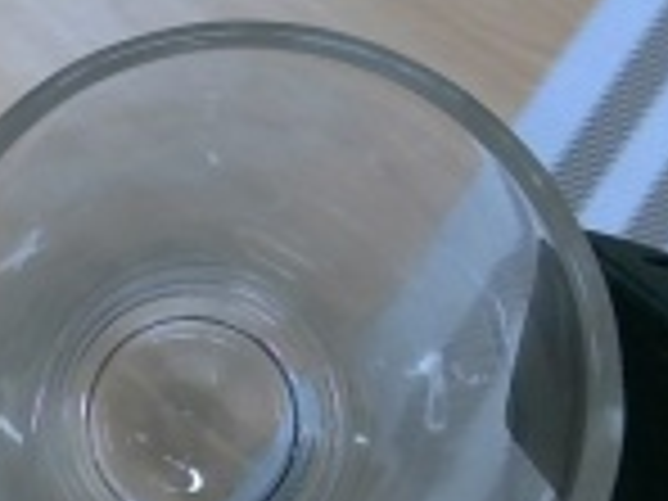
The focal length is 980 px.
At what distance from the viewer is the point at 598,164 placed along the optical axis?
26.2 centimetres

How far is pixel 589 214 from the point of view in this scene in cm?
25.7

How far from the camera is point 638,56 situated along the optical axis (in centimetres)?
27.2

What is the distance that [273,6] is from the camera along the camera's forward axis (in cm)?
25.2

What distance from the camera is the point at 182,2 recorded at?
0.808ft

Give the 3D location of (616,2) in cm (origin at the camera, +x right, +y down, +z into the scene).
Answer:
(7.1, -6.5, 27.5)

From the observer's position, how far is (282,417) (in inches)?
7.14

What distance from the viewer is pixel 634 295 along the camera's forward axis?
0.092 meters

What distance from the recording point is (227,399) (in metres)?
0.182

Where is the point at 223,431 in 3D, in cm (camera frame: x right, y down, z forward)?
(-2.1, 3.3, 18.1)
